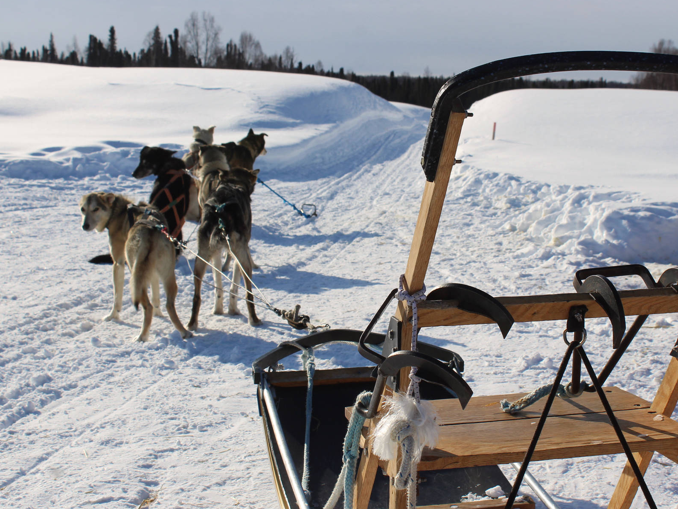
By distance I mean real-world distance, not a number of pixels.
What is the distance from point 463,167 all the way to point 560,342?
9.12m

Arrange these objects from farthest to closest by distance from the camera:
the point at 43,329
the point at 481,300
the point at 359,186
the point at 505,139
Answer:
the point at 505,139 > the point at 359,186 > the point at 43,329 > the point at 481,300

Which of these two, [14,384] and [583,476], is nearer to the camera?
[583,476]

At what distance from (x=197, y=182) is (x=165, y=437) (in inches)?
187

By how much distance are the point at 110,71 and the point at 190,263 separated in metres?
29.7

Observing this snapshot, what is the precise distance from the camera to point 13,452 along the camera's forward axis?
9.87 ft

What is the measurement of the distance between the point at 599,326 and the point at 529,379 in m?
1.14

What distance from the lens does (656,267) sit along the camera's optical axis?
665 cm

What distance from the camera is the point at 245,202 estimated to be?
5.75 metres

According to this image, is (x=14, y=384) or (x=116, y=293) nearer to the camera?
(x=14, y=384)

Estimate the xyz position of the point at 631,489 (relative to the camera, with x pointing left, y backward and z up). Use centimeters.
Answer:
(-89, -181, -72)

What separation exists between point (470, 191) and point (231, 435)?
822 cm

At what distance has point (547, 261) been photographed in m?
6.50

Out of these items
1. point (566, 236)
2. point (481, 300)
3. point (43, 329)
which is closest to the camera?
point (481, 300)

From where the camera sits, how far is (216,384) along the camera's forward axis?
3864mm

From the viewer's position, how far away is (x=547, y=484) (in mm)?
2731

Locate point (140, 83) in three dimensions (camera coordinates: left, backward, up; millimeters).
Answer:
(9233, -28988, 7982)

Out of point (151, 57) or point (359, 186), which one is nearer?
point (359, 186)

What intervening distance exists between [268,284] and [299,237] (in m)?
2.16

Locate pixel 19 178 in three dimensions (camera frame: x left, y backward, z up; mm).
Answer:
(5485, -10834, 1307)

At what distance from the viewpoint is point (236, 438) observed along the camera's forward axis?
320cm

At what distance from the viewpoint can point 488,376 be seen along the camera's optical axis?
383 cm

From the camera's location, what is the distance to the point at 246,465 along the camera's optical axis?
2.94 meters
